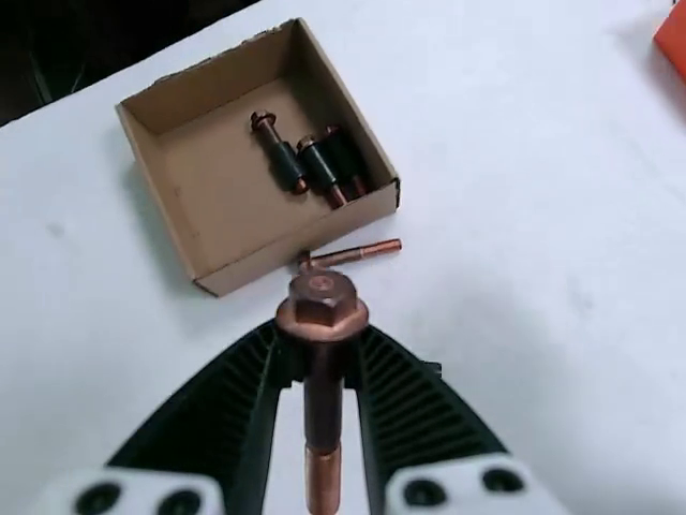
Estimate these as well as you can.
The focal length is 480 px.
Operator: Where along the depth axis is the surface at (532, 283), counting from the camera in cm?
Robot: 33.6 cm.
Operator: If you stretched a string from the surface at (349, 265) straight to the surface at (562, 425), how long would it be in cm?
Robot: 17.3 cm.
Operator: What depth does the camera see the surface at (564, 302) at in cm?
Robot: 33.0 cm.
Operator: Tell me by how much the surface at (349, 265) is farther from the camera than the surface at (562, 425). I need it in cm.
Robot: 4.7 cm.
Operator: Give the depth of the surface at (233, 412) relative to the camera. I need it in cm.
Robot: 9.4 cm.
Operator: Determine whether the surface at (523, 305) is located at a distance greater than 10 cm from the camera.
Robot: Yes.
Operator: In three-dimensional space, how far apart are the surface at (523, 305) and the surface at (564, 302) in cm?
Robot: 2.7 cm.
Operator: How far back from the lens is the surface at (591, 427) in cm?
Robot: 30.5 cm.
